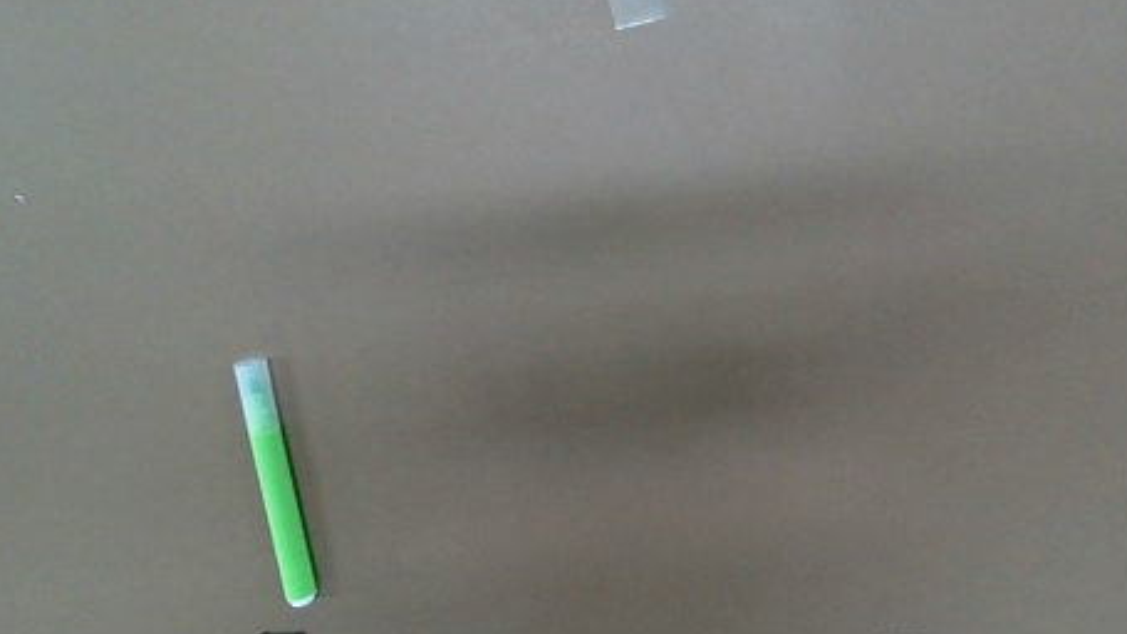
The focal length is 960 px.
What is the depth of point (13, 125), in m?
0.438
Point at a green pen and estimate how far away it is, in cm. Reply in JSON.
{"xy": [276, 486], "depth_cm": 47.8}
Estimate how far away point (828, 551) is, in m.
0.491
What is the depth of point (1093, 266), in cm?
45.4
